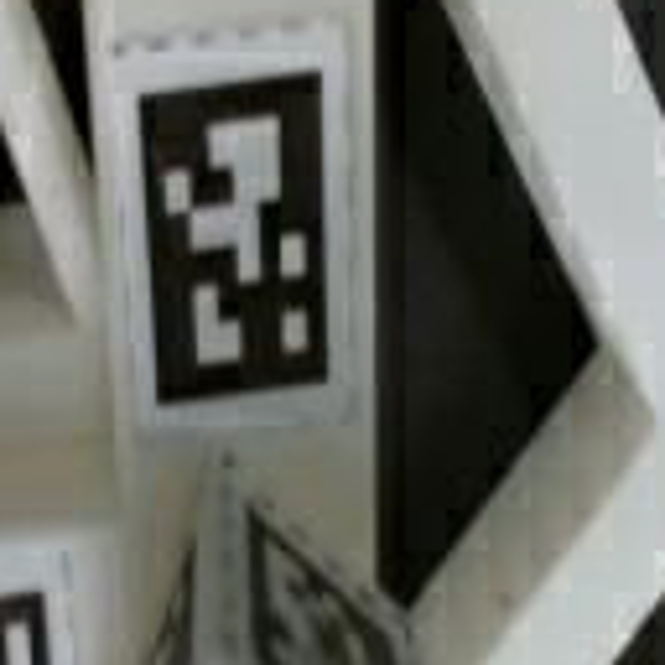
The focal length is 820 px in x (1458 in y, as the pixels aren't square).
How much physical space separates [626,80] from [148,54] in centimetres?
11.0

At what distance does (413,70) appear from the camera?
189mm

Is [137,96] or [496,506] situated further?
[496,506]

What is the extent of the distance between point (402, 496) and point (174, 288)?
0.411 ft

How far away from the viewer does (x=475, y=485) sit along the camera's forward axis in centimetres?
20.8

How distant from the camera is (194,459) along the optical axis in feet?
0.301

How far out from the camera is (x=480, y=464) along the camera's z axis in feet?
0.680

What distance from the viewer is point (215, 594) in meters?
0.071

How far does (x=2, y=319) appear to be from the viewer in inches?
3.82

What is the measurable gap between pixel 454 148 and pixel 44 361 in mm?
119

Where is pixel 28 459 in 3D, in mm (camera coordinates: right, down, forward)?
(-37, 9, 96)

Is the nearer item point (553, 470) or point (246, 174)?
point (246, 174)

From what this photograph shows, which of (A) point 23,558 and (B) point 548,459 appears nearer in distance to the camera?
(A) point 23,558

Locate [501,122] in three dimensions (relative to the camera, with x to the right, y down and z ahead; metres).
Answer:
(0.037, -0.026, 0.189)

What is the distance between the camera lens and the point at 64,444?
0.097 metres

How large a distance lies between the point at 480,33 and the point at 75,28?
0.085 metres

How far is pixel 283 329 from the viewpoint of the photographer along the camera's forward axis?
9.1cm

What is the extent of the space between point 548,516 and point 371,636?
11.0 centimetres

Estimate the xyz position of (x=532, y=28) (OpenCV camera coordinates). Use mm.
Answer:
(37, -32, 160)

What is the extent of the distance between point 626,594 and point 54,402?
0.436ft

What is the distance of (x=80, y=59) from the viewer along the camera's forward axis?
0.178 m
